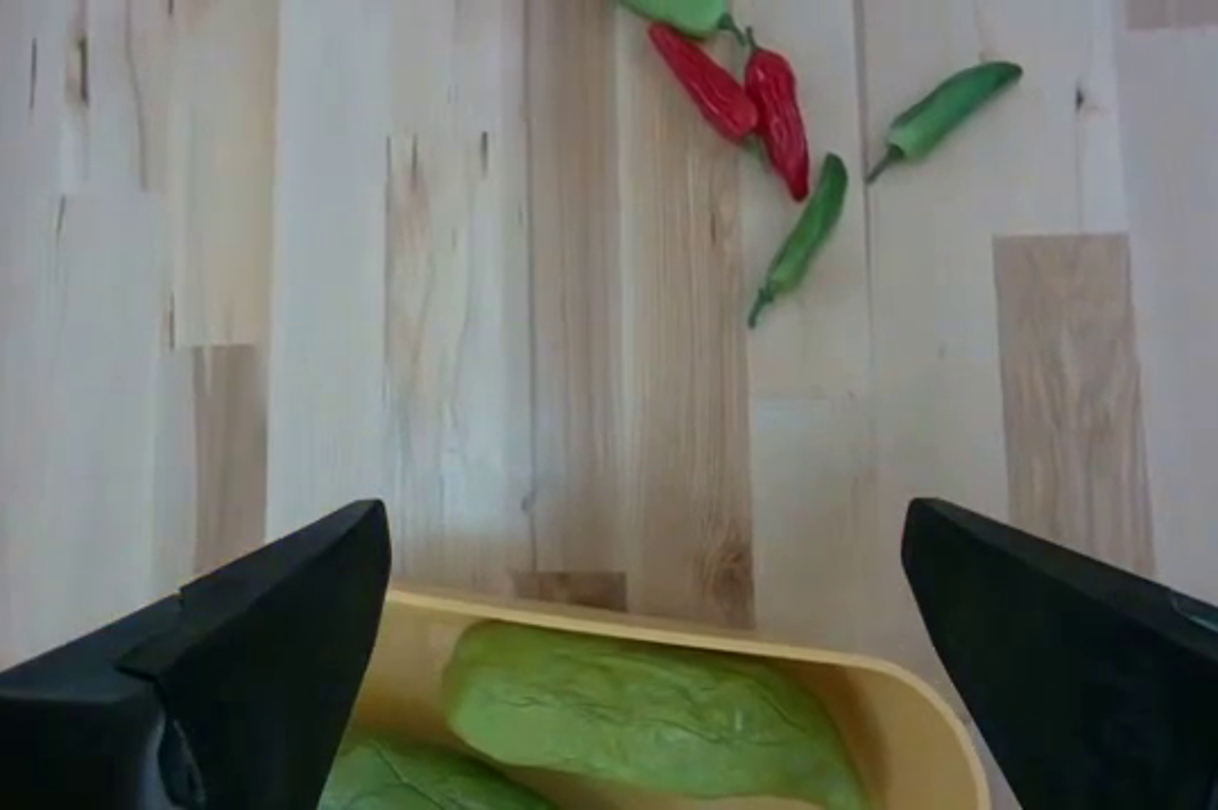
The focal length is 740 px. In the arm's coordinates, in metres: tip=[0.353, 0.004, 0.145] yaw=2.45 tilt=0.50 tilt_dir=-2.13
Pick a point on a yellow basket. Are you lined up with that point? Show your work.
Yellow basket: at (879, 707)
Going straight down, the gripper lands at: (641, 526)
Offset right in the picture ≈ 0.068 m
Offset up in the picture ≈ -0.050 m
Picture right, in the arm's axes = (cos(yaw), sin(yaw)) = (cos(2.45), sin(2.45)) = (-0.770, 0.638)
Picture up, in the arm's axes = (-sin(yaw), cos(yaw)) = (-0.638, -0.770)
Move = offset right × picture right + offset up × picture up = 0.068 × (-0.770, 0.638) + (-0.050) × (-0.638, -0.770) = (-0.020, 0.082) m
New position = tip + move = (0.353, 0.004) + (-0.020, 0.082) = (0.333, 0.086) m
Length of the move = √((-0.020)² + 0.082²) = 0.084 m
Lined up (within 0.02 m)? 0.084 ≥ 0.02, so no
